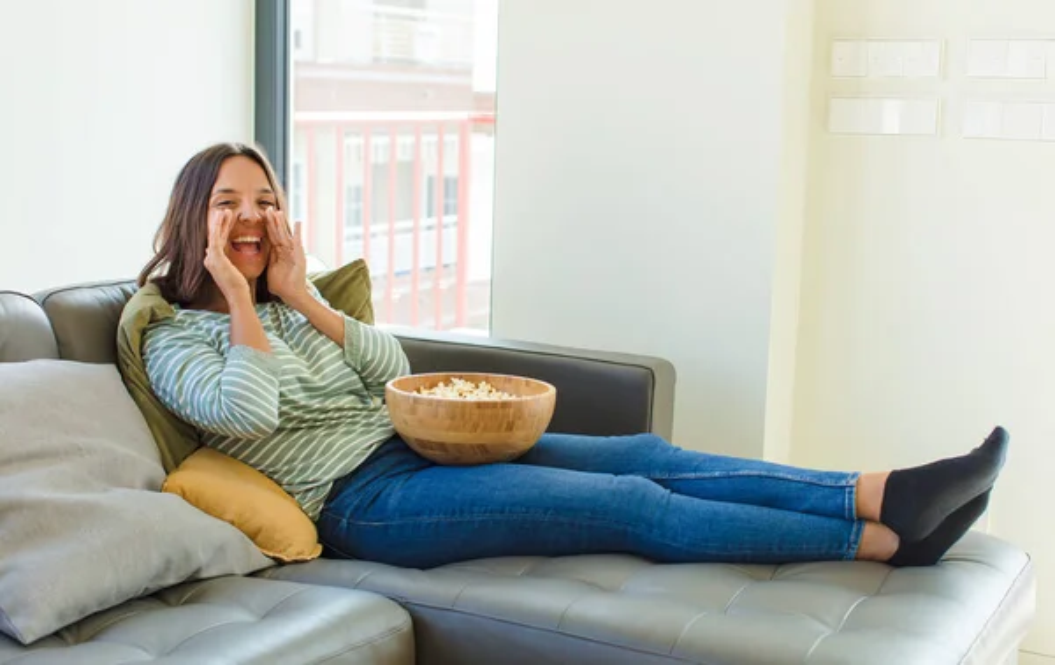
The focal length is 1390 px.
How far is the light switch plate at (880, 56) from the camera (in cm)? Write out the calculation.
Endpoints: (831, 58), (940, 59)
True size ≈ 23.7 cm
Size in pixels = √((940 − 831)² + (59 − 58)²) = 109 px
Distance from the camera = focal length × true size ÷ size in pixels = 1390 × 23.7 ÷ 109 = 302.2 cm
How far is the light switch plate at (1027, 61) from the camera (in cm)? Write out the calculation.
Endpoints: (1006, 59), (1047, 59)
True size ≈ 8.3 cm
Size in pixels = 1047 − 1006 = 41 px
Distance from the camera = focal length × true size ÷ size in pixels = 1390 × 8.3 ÷ 41 = 281.4 cm
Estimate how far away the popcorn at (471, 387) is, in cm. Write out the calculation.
Endpoints: (416, 391), (514, 395)
True size ≈ 17.7 cm
Size in pixels = √((514 − 416)² + (395 − 391)²) = 98 px
Distance from the camera = focal length × true size ÷ size in pixels = 1390 × 17.7 ÷ 98 = 251.1 cm
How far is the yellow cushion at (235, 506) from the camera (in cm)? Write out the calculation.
Endpoints: (180, 462), (321, 552)
True size ≈ 27.3 cm
Size in pixels = √((321 − 180)² + (552 − 462)²) = 167 px
Distance from the camera = focal length × true size ÷ size in pixels = 1390 × 27.3 ÷ 167 = 227.2 cm
